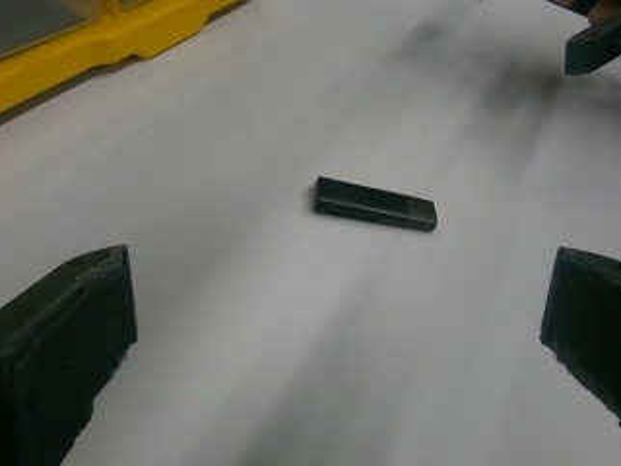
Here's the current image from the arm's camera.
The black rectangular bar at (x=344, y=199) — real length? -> 60 millimetres
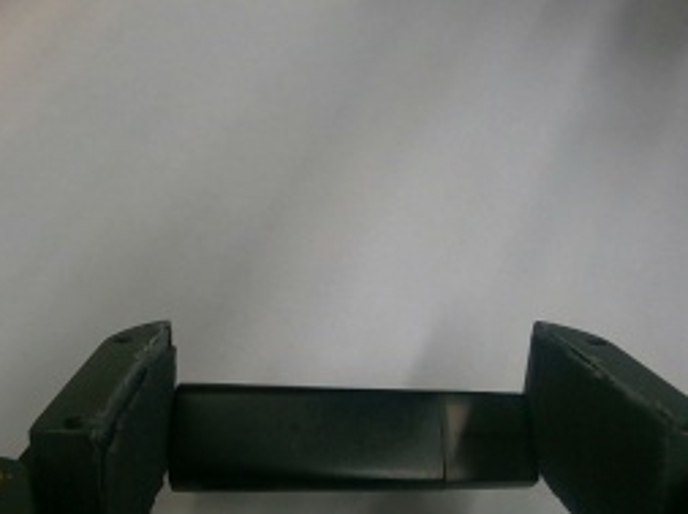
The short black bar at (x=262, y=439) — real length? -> 51 millimetres
